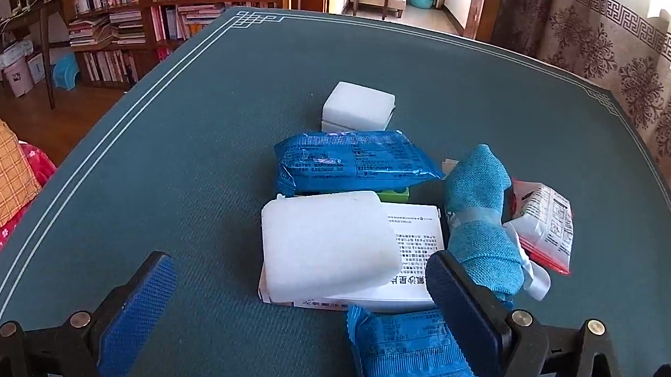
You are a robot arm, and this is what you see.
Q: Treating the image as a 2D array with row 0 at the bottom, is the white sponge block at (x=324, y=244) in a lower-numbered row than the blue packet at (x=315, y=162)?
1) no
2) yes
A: 2
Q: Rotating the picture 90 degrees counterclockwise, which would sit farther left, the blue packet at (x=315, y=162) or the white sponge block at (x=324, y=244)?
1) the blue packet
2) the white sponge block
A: 1
